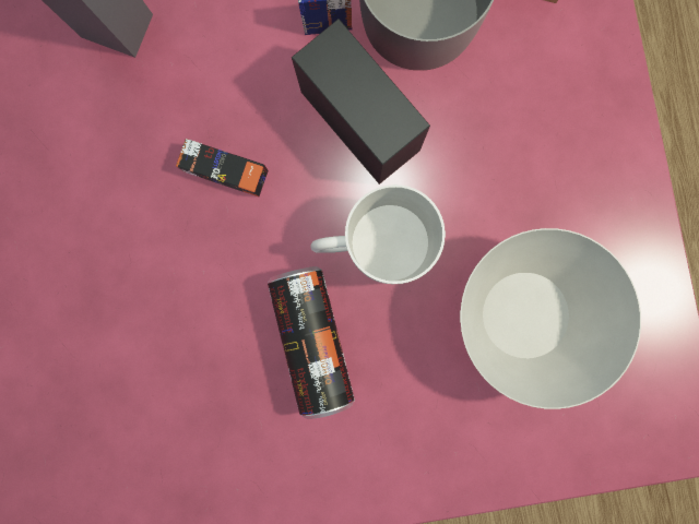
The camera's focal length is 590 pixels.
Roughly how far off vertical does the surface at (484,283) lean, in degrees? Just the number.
27
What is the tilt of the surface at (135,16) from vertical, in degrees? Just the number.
0
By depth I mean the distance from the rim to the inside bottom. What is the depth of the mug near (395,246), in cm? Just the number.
8
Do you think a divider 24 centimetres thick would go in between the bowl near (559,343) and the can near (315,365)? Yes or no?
no
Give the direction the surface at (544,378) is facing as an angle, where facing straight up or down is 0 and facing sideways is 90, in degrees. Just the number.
64
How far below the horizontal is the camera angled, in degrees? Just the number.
86
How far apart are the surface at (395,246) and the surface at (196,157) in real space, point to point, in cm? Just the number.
21
